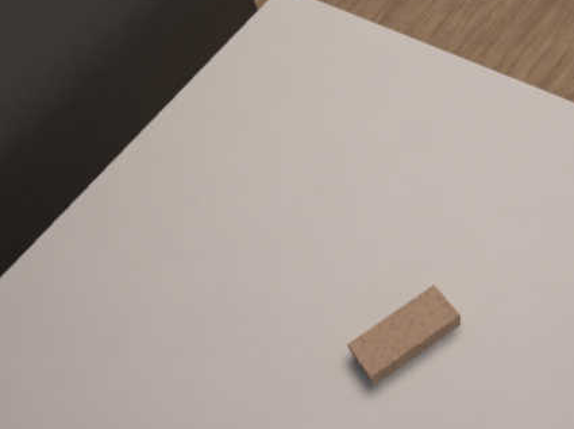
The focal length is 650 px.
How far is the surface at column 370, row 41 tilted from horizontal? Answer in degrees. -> 0 deg
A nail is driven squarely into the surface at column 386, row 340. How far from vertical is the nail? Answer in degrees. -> 0 deg
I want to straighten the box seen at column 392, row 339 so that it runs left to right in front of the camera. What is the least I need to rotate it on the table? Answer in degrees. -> 31 deg
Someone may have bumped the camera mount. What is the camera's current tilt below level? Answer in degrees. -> 55 deg
